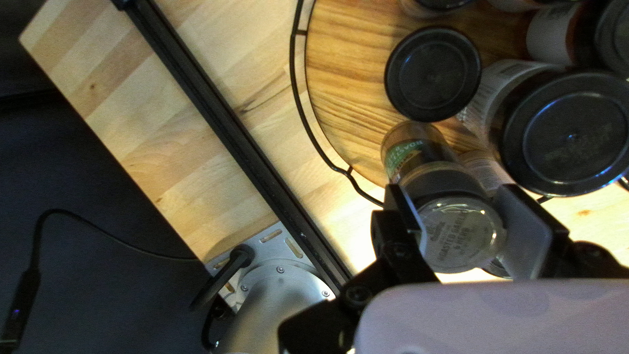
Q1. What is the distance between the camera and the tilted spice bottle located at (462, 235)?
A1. 5.5 in or so.

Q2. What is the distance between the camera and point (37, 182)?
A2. 24.0 in or so.

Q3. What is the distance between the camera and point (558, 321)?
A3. 2.8 in or so.

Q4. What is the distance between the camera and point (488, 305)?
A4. 3.0 in or so.

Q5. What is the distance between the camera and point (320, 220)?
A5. 14.1 in or so.

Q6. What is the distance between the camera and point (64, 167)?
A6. 26.1 in or so.

